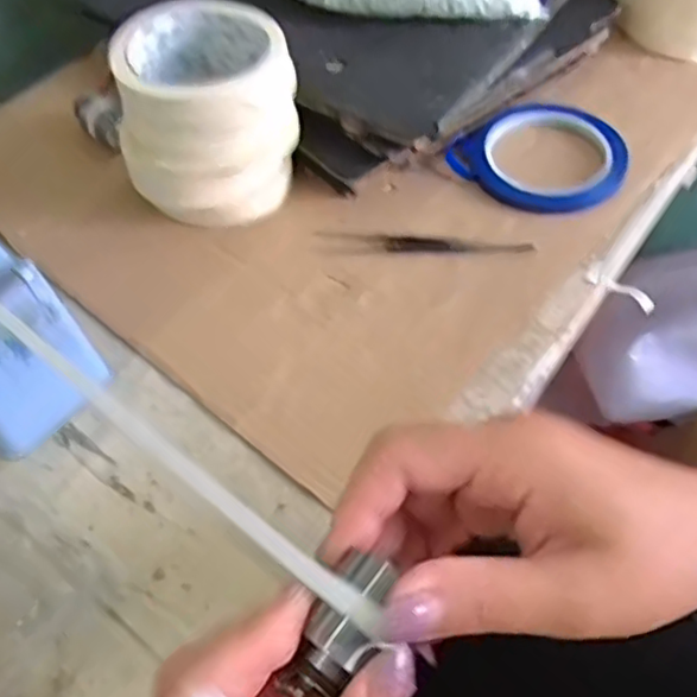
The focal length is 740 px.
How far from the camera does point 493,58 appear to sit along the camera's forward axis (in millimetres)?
485

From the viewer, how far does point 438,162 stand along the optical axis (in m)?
0.497

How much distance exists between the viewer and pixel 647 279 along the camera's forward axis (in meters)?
0.944

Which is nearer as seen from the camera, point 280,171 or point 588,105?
point 280,171

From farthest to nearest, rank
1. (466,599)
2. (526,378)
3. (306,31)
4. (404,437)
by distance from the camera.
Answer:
(306,31)
(526,378)
(404,437)
(466,599)

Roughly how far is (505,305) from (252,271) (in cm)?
15.4

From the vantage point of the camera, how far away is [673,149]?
49.6 centimetres

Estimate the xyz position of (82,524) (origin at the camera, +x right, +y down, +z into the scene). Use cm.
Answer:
(-13.1, 8.6, 36.3)

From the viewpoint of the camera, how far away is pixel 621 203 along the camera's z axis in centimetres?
46.8

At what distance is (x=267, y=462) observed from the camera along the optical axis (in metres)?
0.379

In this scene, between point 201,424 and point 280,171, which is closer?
point 201,424

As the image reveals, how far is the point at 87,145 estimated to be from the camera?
1.670ft

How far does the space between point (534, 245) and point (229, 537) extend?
247 mm

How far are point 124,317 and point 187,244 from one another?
0.063 m

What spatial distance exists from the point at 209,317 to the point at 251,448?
0.090 m

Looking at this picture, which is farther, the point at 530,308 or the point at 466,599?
the point at 530,308

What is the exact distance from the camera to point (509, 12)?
505mm

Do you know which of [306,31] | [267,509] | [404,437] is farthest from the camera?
[306,31]

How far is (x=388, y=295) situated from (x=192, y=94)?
0.510 feet

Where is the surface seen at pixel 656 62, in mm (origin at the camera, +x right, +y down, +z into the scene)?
(231, -215, 553)

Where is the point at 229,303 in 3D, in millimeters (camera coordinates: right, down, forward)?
(-71, -27, 438)

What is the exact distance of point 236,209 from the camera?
1.517 feet

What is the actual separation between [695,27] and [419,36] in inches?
8.00
